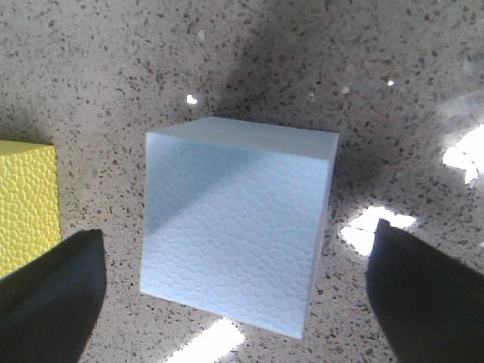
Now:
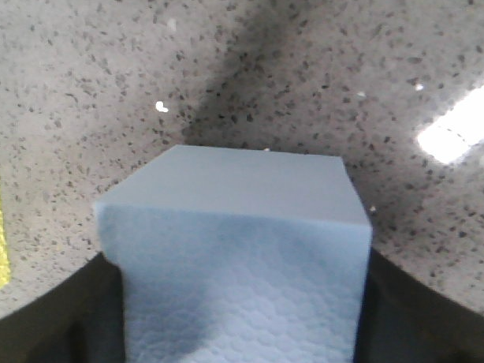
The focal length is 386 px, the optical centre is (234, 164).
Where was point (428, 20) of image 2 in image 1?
[396, 32]
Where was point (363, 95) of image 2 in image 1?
[348, 89]
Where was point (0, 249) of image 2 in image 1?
[54, 217]
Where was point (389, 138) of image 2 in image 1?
[368, 123]
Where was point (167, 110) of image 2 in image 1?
[195, 101]
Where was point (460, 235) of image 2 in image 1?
[427, 202]
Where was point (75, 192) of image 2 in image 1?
[119, 169]
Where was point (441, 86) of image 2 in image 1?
[407, 82]
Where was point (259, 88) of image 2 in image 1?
[268, 84]
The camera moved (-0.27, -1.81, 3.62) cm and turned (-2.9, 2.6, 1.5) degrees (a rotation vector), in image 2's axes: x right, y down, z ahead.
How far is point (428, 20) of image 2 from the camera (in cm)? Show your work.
In image 1: (396, 32)
Lens distortion: small
With the camera's turn undone = (396, 32) rotated by (2.9, -2.6, -1.5) degrees = (375, 8)
Disparity in x = 375 - 428 = -53 px
Pixels from centre = 375 - 234 = 141 px
Depth = (focal length × move right - pixels from centre × move ahead) / disparity = (386 × (-0.27) - 141 × 3.62) / (-53) = (-104.22 - 510.42) / (-53) = -614.64 / (-53) = 11.6 cm
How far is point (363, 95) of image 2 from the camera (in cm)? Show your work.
In image 1: (348, 89)
Lens distortion: small
With the camera's turn undone = (348, 89) rotated by (2.9, -2.6, -1.5) degrees = (328, 67)
Disparity in x = 328 - 363 = -35 px
Pixels from centre = 328 - 234 = 94 px
Depth = (focal length × move right - pixels from centre × move ahead) / disparity = (386 × (-0.27) - 94 × 3.62) / (-35) = (-104.22 - 340.28) / (-35) = -444.5 / (-35) = 12.7 cm
